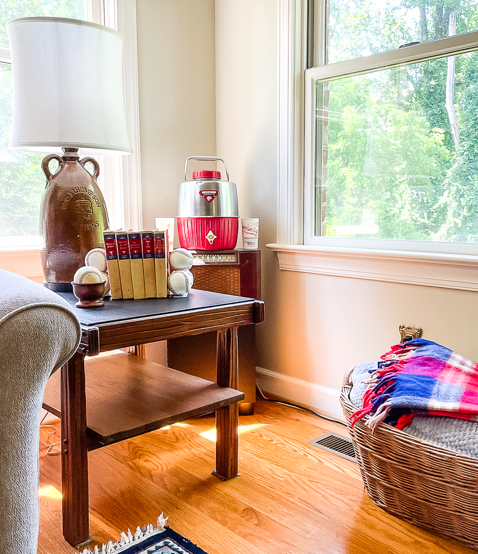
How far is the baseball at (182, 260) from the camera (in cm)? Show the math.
Edges: (168, 258), (193, 258)
True size across the view ≈ 7.5 cm
Size in pixels = 193 - 168 = 25 px
Focal length ≈ 520 px
Depth = focal length · true size / size in pixels = 520 · 7.5 / 25 = 156.0 cm
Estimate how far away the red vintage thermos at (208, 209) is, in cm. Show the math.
Edges: (209, 156), (206, 250)
True size across the view ≈ 37.6 cm
Size in pixels = √((209 - 206)² + (250 - 156)²) = 94 px
Depth = focal length · true size / size in pixels = 520 · 37.6 / 94 = 208.0 cm
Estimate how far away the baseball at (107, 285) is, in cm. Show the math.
Edges: (106, 272), (106, 295)
True size across the view ≈ 6.9 cm
Size in pixels = 295 - 272 = 23 px
Depth = focal length · true size / size in pixels = 520 · 6.9 / 23 = 156.0 cm
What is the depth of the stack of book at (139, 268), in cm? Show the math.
Edges: (135, 231), (135, 299)
True size across the view ≈ 19.7 cm
Size in pixels = 299 - 231 = 68 px
Depth = focal length · true size / size in pixels = 520 · 19.7 / 68 = 150.6 cm
